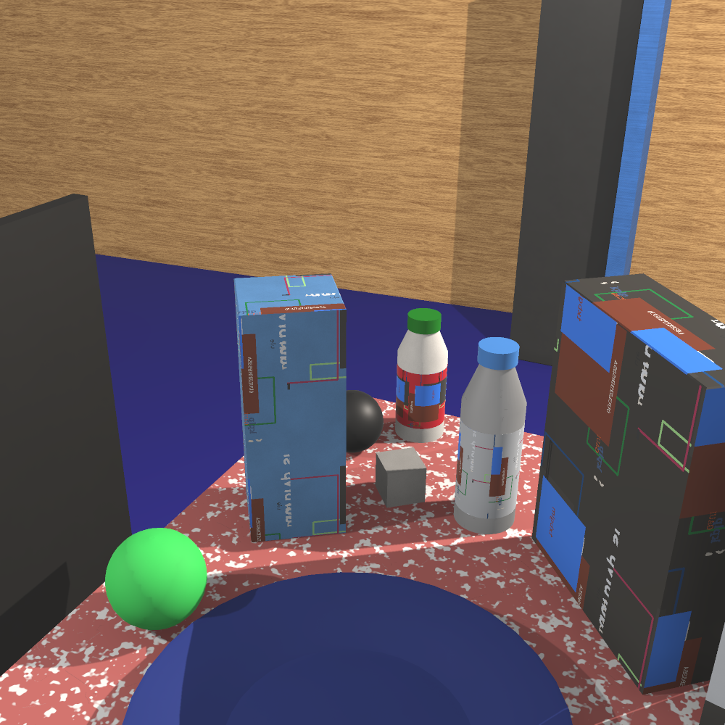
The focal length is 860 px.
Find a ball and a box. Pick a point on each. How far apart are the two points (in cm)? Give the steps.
Ball: at (156, 578), depth ≈ 55.0 cm
Box: at (293, 404), depth ≈ 62.3 cm
Offset in the image plane ≈ 13.5 cm
Depth offset = 62.3 - 55.0 = 7.3 cm
Distance = √(offset in the image plane² + depth offset²) = √(13.5² + 7.3²) = 15.3 cm
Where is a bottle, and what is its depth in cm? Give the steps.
Position in the image: (490, 440)
Edge pixels: (484, 534), (498, 337)
Apparent size = √((498 - 484)² + (534 - 337)²) = 197 px
Actual size ≈ 15.9 cm
Distance = focal length × actual size / apparent size = 860 × 15.9 / 197 = 69.4 cm
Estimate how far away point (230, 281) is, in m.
3.332
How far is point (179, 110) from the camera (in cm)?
320.1
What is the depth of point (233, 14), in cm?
298.0
